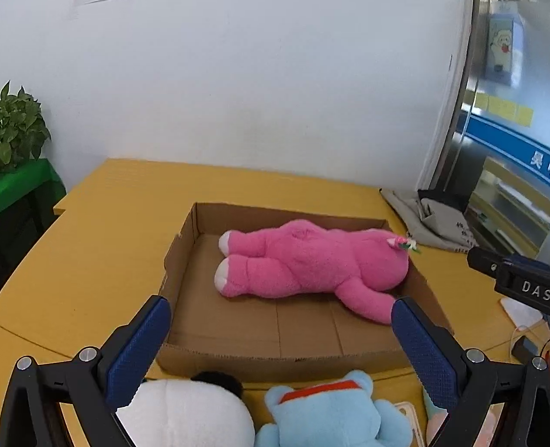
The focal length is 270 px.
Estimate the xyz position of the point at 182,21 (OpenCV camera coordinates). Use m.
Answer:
(-0.317, -0.675, 0.667)

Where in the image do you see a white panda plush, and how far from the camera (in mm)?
[185,428], 169 mm

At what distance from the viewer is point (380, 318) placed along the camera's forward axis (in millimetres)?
423

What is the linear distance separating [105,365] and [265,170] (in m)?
0.963

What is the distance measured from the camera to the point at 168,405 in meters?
0.189

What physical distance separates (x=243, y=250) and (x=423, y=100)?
938mm

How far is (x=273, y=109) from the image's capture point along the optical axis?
871 millimetres

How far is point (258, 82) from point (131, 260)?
2.266 feet

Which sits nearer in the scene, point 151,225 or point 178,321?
point 178,321

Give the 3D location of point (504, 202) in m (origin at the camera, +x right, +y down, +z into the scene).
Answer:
(0.849, -0.073, 0.711)

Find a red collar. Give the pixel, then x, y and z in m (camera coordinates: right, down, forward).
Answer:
(320, 389), at (0.049, 0.185, 0.253)

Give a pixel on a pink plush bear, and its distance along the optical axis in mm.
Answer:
(311,263), 424 mm

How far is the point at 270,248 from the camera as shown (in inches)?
18.63

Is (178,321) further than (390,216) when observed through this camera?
No

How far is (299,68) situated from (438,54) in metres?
0.594

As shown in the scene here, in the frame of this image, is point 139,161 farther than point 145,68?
Yes

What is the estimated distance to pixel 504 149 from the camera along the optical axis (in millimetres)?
688

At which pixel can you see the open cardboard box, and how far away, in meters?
(276, 350), 0.370 meters

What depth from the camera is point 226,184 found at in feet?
2.765

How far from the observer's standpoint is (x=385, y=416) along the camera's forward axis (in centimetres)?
23.6

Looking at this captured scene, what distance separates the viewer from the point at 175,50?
0.720 metres
